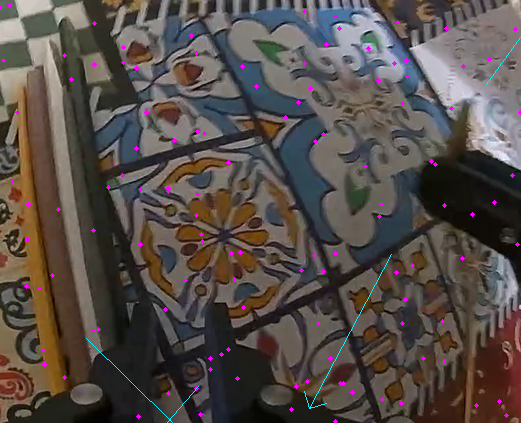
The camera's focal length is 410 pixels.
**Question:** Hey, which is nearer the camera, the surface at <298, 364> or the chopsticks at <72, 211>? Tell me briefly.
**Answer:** The nearer one is the chopsticks at <72, 211>.

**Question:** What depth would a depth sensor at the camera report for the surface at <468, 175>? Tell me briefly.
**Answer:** 4.5 in, roughly.

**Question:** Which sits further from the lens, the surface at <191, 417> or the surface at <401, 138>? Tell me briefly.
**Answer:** The surface at <401, 138>, it's more distant.

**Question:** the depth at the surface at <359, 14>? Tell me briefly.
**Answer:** 8.8 in from the camera.

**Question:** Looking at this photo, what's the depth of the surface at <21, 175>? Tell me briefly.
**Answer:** 4.6 in from the camera.

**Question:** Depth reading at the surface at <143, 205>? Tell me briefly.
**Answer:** Somewhere near 5.2 in.

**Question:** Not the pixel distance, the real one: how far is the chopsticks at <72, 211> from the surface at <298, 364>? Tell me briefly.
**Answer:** It's about 3.7 in.

